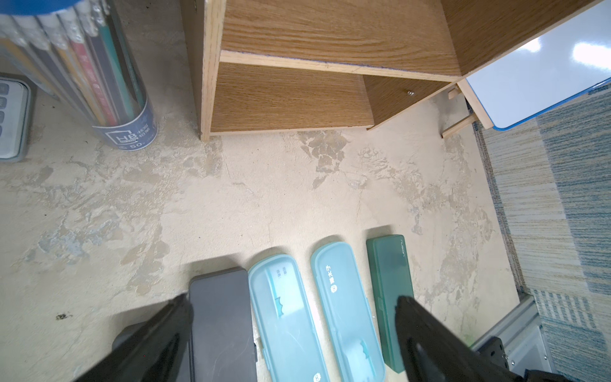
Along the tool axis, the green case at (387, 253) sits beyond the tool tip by 215 millimetres.
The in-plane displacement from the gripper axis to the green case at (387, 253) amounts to 156 millimetres to the right and 175 millimetres down.
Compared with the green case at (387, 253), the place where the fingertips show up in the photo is lower.
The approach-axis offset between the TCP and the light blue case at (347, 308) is 151 millimetres.
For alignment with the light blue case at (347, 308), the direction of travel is right.
